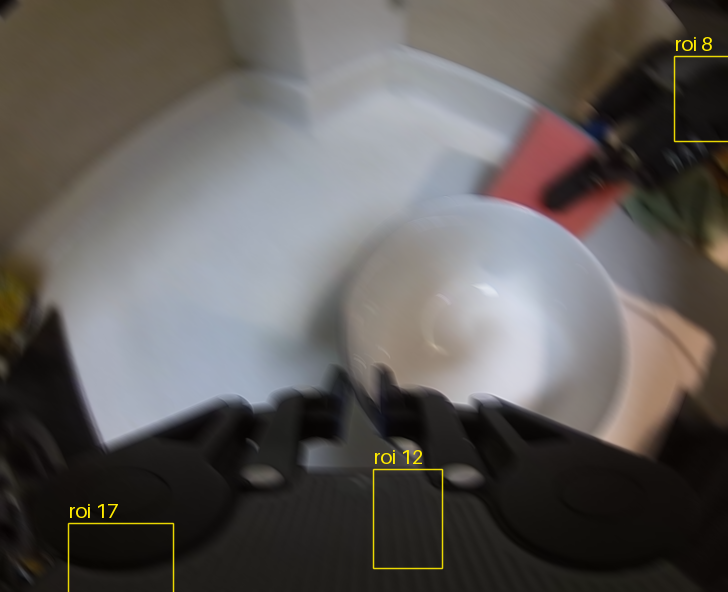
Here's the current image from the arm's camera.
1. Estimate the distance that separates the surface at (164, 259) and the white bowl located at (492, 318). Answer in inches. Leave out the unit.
10.5
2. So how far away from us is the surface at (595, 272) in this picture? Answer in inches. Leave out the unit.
6.3
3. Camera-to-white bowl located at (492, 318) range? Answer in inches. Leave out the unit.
8.2
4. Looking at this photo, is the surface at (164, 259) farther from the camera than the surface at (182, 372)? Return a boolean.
True
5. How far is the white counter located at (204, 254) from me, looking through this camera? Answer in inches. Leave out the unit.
10.4
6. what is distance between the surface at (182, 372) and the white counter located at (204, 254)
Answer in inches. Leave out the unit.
3.9
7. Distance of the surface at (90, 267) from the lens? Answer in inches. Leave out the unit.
10.6
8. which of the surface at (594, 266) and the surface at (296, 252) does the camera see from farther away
surface at (296, 252)
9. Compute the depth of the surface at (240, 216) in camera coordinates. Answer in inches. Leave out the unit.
11.0
